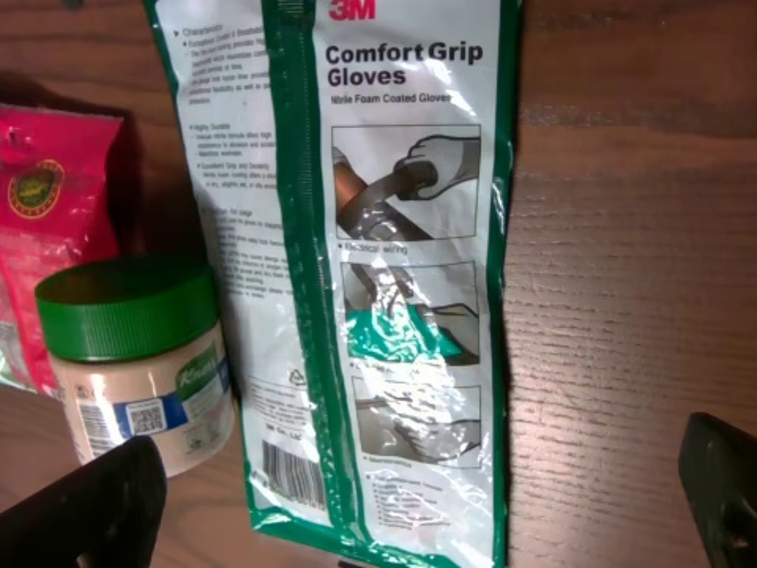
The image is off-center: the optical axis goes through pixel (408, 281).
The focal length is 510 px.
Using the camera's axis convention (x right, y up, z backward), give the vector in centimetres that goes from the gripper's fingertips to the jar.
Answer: (-10.2, 2.5, -9.0)
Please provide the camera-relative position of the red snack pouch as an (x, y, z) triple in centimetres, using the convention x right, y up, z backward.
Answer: (-17.4, 5.7, -22.9)
